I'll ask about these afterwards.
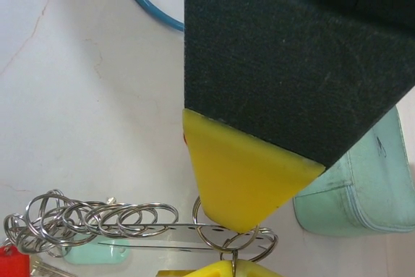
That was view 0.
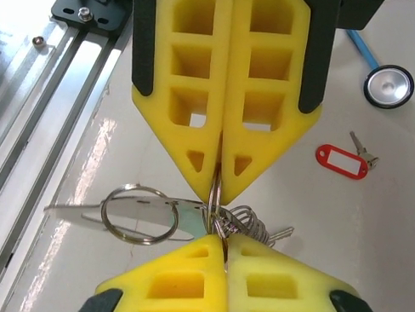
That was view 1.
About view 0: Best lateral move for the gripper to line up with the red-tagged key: left.
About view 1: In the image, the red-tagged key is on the right.
